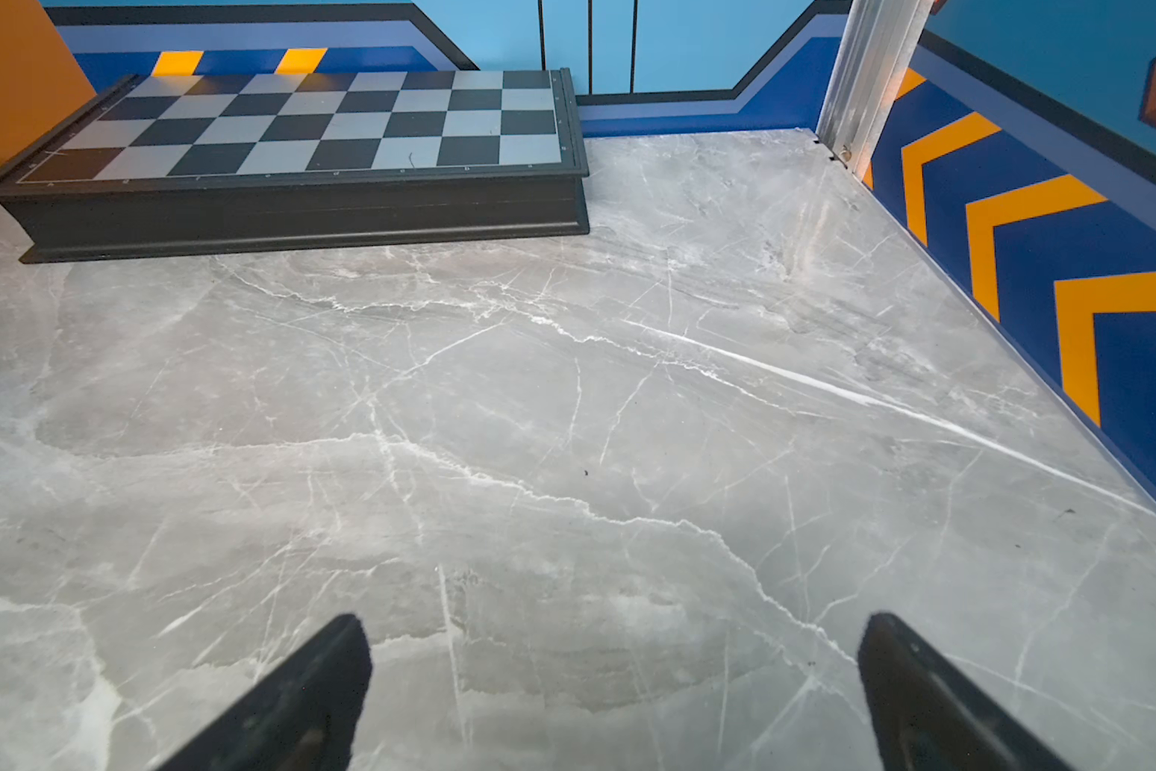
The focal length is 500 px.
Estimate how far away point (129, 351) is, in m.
0.238
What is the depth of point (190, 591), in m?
0.170
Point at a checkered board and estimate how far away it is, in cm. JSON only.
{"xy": [269, 125], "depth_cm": 31.4}
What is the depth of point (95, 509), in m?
0.187
